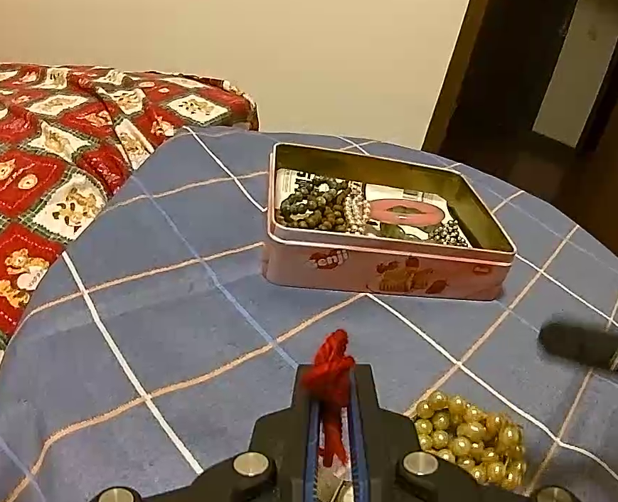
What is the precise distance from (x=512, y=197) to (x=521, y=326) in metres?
0.241

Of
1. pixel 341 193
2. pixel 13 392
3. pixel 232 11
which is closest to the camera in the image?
pixel 13 392

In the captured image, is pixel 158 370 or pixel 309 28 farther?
pixel 309 28

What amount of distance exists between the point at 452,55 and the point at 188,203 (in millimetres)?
1330

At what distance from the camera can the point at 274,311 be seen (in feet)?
0.963

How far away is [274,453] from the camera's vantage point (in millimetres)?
84

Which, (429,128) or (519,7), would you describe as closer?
(429,128)

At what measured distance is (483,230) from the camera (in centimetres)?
38.6

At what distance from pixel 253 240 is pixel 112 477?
0.722ft

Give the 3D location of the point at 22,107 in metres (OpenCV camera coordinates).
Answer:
(-0.384, -0.193, 0.471)

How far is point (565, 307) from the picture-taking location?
35.7 cm

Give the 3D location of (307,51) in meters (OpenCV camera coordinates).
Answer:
(-0.010, -0.702, 1.430)

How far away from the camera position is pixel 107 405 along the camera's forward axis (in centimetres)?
19.9

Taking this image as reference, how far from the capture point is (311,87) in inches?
59.26

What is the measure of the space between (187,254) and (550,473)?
0.291 meters

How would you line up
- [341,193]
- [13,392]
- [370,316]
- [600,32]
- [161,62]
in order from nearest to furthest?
[13,392] → [370,316] → [341,193] → [161,62] → [600,32]

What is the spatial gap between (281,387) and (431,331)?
122mm

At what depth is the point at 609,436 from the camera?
23.5cm

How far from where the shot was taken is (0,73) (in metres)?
0.642

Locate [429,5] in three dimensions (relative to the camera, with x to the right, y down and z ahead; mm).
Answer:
(396, -836, 1274)

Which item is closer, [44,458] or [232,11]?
[44,458]

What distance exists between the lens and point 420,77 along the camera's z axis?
1.431 meters

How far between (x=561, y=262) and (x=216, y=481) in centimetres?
44.8
